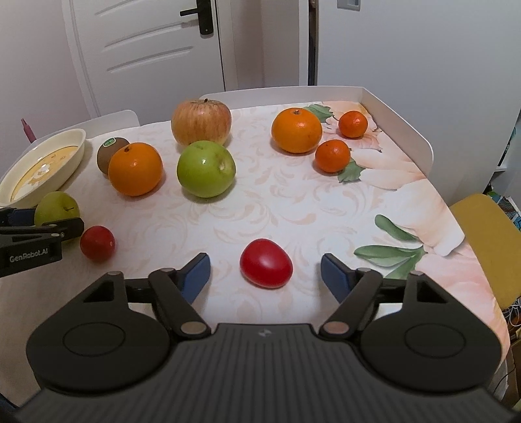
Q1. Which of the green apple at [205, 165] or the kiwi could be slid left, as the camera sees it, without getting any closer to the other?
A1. The kiwi

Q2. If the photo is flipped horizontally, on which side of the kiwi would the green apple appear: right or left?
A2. Left

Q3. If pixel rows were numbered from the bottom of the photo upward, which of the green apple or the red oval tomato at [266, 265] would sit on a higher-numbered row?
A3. The green apple

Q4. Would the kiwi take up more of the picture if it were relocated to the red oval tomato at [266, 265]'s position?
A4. Yes

